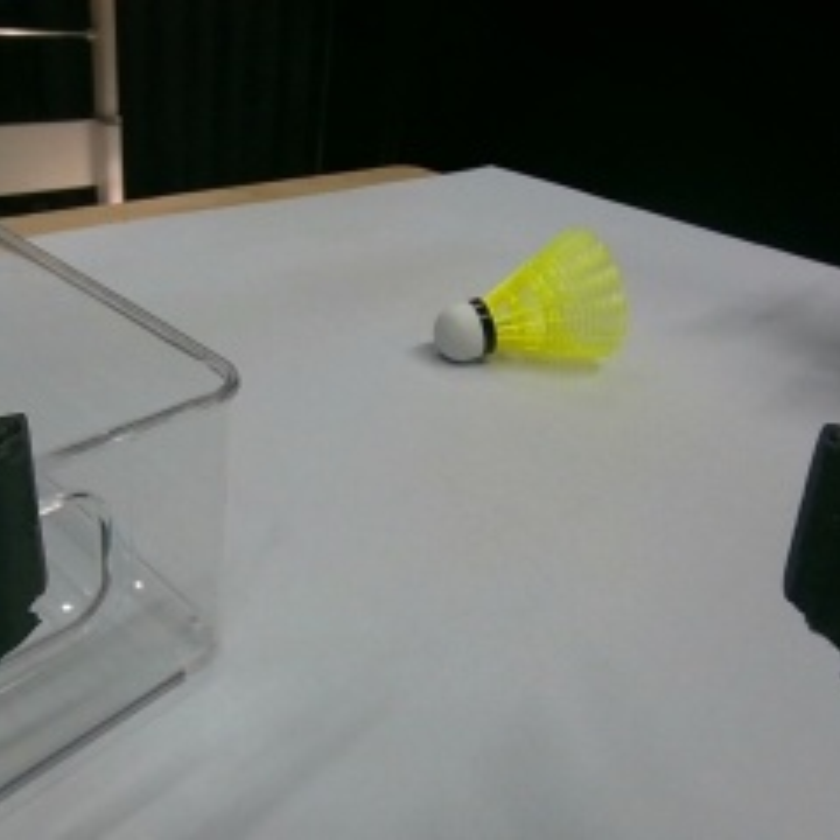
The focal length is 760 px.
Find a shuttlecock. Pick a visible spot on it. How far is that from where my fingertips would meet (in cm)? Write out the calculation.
Where the fingertips would meet: pixel (408, 470), depth ≈ 11.4 cm
Shuttlecock: pixel (537, 306), depth ≈ 34.6 cm
Ahead = object depth - fingertip depth = 34.6 - 11.4 = 23.2 cm
Right of the fingertips ≈ 7.9 cm
Down from the fingertips ≈ -6.0 cm
Distance = √(ahead² + right² + down²) = √(23.2² + 7.9² + (-6.0)²) = 25.2 cm
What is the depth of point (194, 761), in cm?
16.8
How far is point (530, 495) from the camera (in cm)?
27.1
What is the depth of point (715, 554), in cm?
25.5
